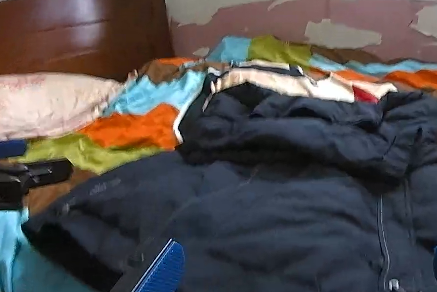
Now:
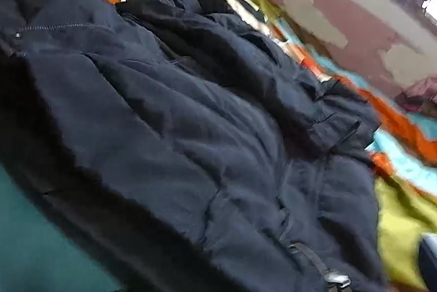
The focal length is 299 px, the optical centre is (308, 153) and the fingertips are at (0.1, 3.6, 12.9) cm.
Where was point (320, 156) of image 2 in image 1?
[401, 180]
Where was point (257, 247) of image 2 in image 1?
out of view
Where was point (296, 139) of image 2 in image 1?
[375, 178]
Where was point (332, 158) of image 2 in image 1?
[411, 176]
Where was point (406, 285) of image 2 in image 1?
out of view
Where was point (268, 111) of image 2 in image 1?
[342, 171]
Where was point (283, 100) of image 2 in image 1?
[349, 157]
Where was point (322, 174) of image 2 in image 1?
[409, 196]
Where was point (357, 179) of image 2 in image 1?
[435, 186]
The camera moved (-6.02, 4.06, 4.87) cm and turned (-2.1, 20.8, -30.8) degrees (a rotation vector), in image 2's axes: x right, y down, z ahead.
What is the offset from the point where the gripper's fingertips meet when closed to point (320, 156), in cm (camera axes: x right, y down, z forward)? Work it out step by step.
In image 1: (401, 180)
Lens distortion: small
With the camera's turn undone = (401, 180) rotated by (2.1, -20.8, 30.8) degrees = (272, 183)
Parallax in x = 272 - 320 = -48 px
Pixels from centre = 272 - 308 = -36 px
Depth = (focal length * move right - pixels from centre * move ahead) / parallax = (299 * (-6.02) - (-36) * 4.87) / (-48) = (-1799.98 - (-175.32)) / (-48) = -1624.66 / (-48) = 33.8 cm
Right of the camera = (x - centre x) * depth / focal length = (320 - 308) * 33.8 / 299 = 1.4 cm
Down from the camera = (y - centre y) * depth / focal length = (156 - 153) * 33.8 / 299 = 0.3 cm
Offset = (right, down, depth) - fingertips = (1.4, 0.3, 33.8) - (0.1, 3.6, 12.9) = (1.3, -3.3, 20.9) cm
Would closing now pinch that exact spot? no
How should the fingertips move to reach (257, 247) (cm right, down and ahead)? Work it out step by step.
In image 1: out of view, so can't triangulate
Estimated depth: about 11.5 cm
Right of the camera: about -2.1 cm
Down from the camera: about 3.8 cm
Offset = (right, down, depth) - fingertips = (-2.1, 3.8, 11.5) - (0.1, 3.6, 12.9) = (-2.2, 0.2, -1.4) cm
Would closing now pinch that exact spot? maybe
